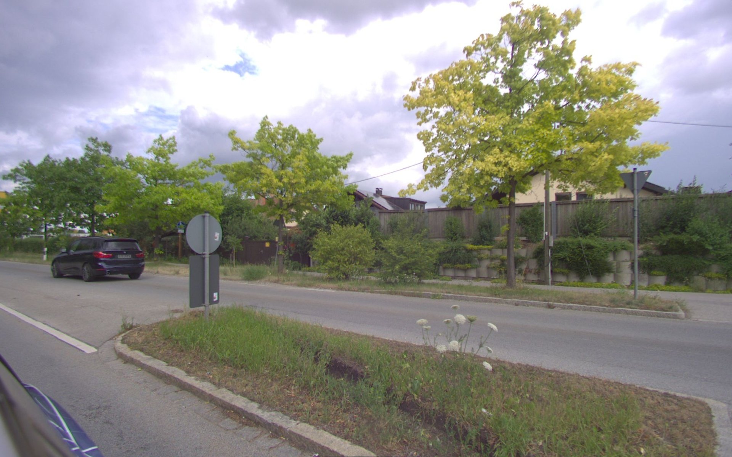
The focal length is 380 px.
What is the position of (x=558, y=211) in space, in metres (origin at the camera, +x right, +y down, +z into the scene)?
(8.61, -0.64, 16.51)

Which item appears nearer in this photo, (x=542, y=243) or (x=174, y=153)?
(x=542, y=243)

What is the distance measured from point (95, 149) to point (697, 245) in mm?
31832

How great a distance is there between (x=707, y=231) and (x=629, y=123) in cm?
744

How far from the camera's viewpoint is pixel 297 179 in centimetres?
1414

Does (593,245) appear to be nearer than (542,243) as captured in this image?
Yes

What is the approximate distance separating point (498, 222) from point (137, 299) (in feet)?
47.6

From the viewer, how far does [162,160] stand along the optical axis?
20715 millimetres

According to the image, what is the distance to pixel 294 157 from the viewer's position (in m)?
14.7

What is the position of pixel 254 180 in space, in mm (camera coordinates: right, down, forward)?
(-3969, -1705, 14330)

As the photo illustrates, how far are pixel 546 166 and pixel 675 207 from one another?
8.44 m

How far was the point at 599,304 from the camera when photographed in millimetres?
7745

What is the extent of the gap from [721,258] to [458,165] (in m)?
9.27

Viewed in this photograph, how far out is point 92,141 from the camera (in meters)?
25.4

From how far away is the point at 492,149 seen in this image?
9.70 m

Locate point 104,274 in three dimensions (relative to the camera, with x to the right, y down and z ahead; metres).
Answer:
(-8.61, 1.56, 12.79)

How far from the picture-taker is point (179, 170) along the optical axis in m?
20.5

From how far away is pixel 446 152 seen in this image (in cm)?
930

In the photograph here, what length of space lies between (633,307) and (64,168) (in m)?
30.9

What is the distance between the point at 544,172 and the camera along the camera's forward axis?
31.4ft

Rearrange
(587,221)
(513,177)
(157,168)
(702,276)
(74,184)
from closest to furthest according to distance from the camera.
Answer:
1. (513,177)
2. (702,276)
3. (587,221)
4. (157,168)
5. (74,184)

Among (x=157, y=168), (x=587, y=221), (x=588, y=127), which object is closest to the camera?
(x=588, y=127)

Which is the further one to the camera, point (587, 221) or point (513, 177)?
point (587, 221)
